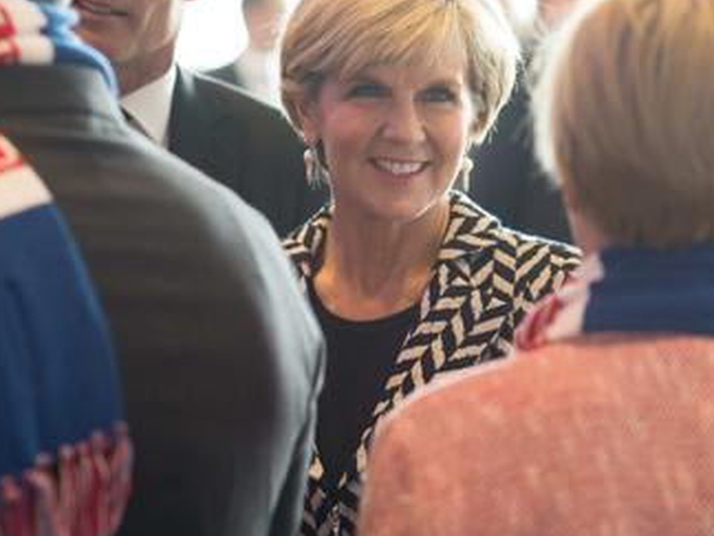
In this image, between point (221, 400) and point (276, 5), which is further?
point (276, 5)

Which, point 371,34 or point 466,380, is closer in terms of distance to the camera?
point 466,380

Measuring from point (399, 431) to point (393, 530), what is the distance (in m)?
0.08

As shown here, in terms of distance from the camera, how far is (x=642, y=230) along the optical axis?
154 centimetres

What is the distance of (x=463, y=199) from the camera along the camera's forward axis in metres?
2.77

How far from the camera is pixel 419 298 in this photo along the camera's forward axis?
261 centimetres

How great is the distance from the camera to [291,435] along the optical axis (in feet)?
6.00

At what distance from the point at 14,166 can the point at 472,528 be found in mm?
478

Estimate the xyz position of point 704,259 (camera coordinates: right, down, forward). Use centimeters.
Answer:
(27, -1, 154)

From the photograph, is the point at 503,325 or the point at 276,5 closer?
the point at 503,325

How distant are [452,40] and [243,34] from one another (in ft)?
22.7

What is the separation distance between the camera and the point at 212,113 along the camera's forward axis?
10.8 feet

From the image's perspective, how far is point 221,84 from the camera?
133 inches

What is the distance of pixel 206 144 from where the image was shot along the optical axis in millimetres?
3240

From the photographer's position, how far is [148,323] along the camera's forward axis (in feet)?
5.50

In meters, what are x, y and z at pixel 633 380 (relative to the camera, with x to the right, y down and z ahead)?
(0.21, 0.09, 1.52)

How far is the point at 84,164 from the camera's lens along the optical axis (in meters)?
1.70

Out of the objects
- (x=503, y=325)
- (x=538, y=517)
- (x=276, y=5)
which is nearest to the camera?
(x=538, y=517)

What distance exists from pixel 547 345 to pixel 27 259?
42 cm

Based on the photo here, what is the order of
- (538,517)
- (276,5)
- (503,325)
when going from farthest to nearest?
(276,5), (503,325), (538,517)

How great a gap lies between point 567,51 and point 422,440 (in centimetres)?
33

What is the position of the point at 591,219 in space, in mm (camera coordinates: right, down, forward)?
(185, -38, 1561)

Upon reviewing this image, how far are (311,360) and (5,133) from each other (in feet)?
1.28
